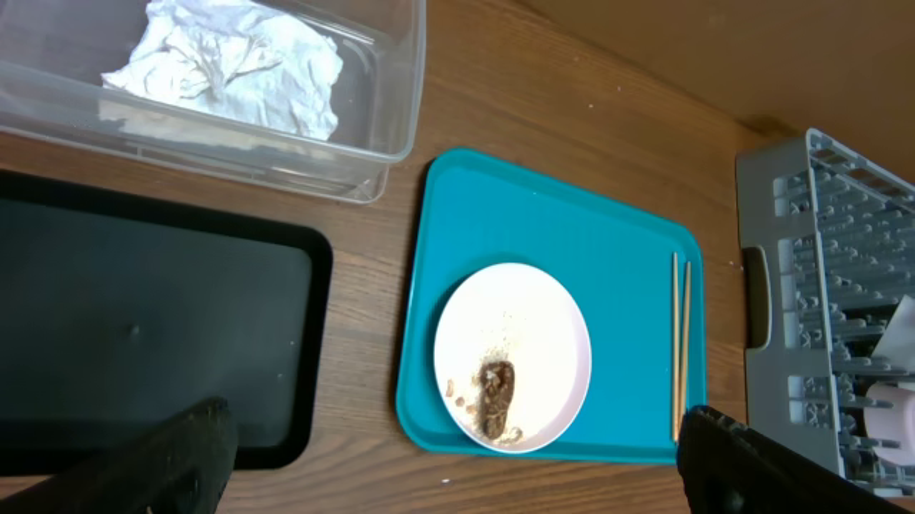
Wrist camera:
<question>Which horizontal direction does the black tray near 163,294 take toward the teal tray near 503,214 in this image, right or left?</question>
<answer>right</answer>
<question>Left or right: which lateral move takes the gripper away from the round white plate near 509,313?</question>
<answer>left</answer>
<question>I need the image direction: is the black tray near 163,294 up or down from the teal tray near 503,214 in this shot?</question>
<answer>down</answer>
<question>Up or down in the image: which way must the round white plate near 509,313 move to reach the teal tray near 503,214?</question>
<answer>up</answer>
